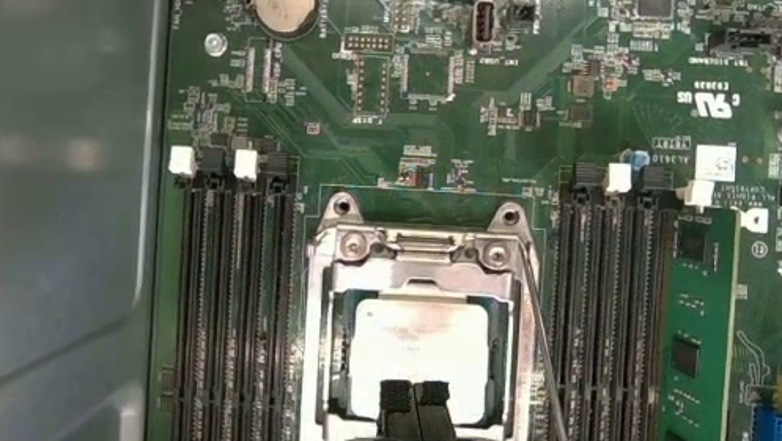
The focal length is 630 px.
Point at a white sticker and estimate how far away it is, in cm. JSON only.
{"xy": [716, 159], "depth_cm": 20.4}
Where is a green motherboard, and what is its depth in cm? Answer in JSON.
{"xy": [663, 109], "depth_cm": 20.5}
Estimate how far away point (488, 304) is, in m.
0.202
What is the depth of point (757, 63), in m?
0.204
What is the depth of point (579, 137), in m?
0.206
